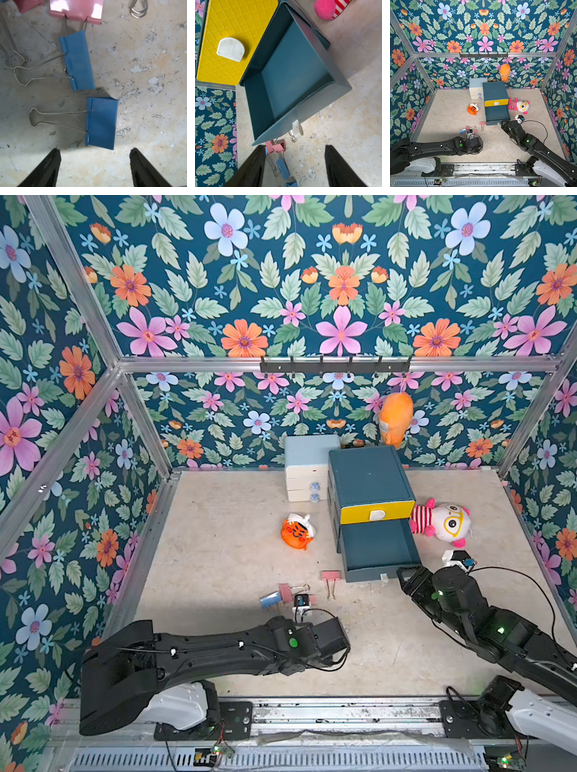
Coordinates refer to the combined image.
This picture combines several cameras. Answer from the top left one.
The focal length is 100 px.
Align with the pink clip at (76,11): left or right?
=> Left
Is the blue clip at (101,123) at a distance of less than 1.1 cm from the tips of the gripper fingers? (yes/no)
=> No
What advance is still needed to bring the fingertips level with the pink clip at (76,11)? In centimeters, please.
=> 6.3 cm
